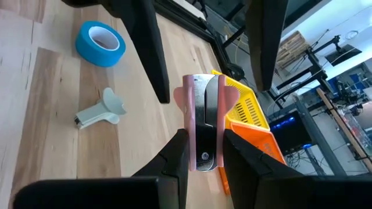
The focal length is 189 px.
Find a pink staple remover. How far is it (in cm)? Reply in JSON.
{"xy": [203, 118], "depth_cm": 10.0}
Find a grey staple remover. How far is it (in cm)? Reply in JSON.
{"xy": [100, 113], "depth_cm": 20.2}
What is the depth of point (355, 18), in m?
3.320
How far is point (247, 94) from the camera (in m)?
0.456
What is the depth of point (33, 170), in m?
0.156
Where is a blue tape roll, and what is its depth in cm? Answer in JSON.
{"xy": [100, 42], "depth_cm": 26.2}
